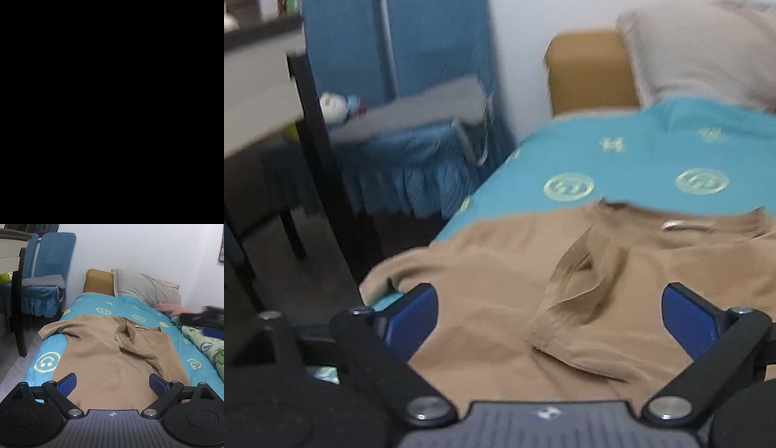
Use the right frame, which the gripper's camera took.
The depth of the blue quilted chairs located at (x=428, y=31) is one thousand one hundred sixty-six millimetres.
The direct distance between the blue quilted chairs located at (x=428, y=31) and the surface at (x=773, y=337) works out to one thousand two hundred eighty-four millimetres.
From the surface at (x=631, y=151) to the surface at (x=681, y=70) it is two hundred sixty-nine millimetres.
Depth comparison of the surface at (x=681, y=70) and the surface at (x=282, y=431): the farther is the surface at (x=681, y=70).
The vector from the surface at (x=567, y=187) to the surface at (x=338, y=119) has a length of eight hundred fifty-four millimetres.
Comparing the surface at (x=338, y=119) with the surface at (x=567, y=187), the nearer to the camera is the surface at (x=567, y=187).
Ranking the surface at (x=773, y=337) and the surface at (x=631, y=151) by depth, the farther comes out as the surface at (x=631, y=151).
